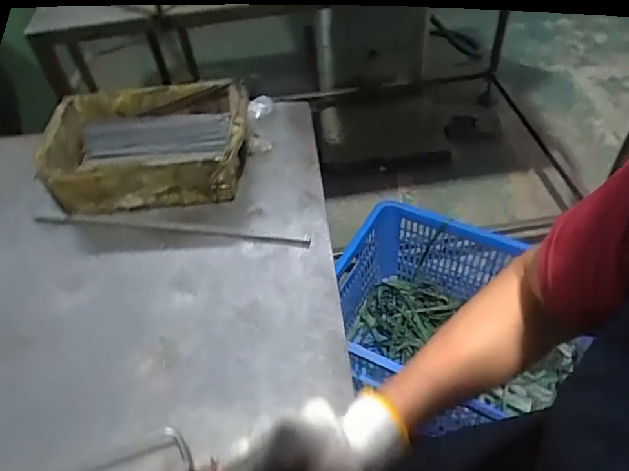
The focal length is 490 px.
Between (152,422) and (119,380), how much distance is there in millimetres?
53

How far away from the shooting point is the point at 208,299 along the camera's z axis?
0.526m

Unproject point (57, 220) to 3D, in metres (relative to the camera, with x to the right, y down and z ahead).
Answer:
(-0.323, -0.019, 0.620)

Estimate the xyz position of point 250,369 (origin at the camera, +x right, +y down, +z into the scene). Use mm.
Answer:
(-62, 130, 479)

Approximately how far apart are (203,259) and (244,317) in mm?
90

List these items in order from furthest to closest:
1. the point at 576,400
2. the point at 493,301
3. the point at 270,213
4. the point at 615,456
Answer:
the point at 270,213, the point at 493,301, the point at 576,400, the point at 615,456

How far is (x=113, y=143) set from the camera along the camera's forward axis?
66.3cm

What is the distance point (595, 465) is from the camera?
0.269 meters

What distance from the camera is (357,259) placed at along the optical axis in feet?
3.982

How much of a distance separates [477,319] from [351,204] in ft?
3.588

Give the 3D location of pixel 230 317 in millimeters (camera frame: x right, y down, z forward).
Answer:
(-88, 86, 512)

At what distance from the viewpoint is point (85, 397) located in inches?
18.33

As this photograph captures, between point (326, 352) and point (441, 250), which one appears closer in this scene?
point (326, 352)

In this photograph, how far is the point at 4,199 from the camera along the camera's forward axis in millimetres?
635

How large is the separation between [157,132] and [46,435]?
379 millimetres

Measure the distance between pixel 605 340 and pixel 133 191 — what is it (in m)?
0.517

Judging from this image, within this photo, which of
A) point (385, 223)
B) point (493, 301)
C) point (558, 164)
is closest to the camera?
point (493, 301)

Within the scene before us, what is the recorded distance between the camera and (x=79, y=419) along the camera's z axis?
456 millimetres

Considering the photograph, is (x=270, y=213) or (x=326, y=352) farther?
(x=270, y=213)

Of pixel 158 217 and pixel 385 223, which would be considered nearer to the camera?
pixel 158 217

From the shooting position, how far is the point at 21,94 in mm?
1713

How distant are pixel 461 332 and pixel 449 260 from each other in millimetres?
881

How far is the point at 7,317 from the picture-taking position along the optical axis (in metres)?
0.538
